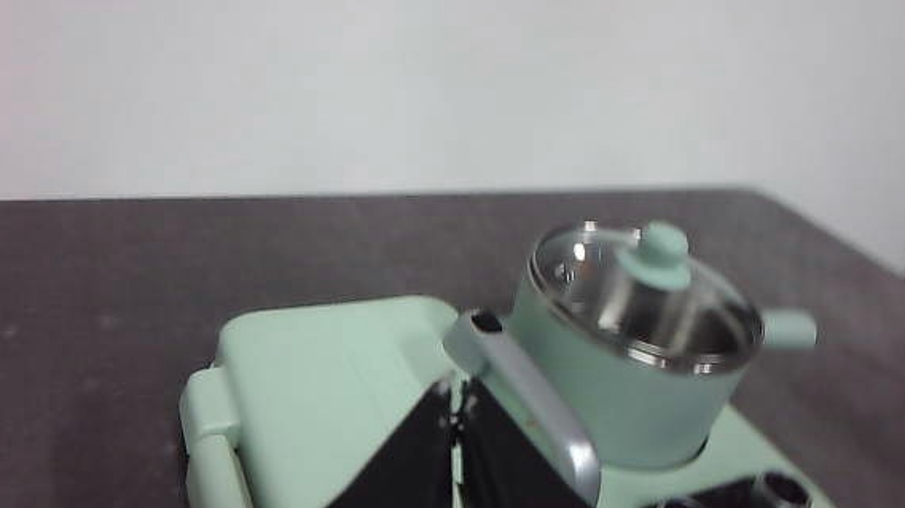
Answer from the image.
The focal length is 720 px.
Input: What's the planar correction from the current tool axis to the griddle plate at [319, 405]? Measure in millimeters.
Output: left 76mm; down 160mm
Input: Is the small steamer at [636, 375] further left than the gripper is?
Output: nope
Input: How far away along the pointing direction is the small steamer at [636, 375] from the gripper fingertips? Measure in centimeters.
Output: ~25.0cm
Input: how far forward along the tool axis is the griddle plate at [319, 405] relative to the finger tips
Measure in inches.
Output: ~9.0in
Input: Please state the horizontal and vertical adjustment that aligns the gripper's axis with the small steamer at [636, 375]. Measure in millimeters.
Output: right 104mm; down 155mm
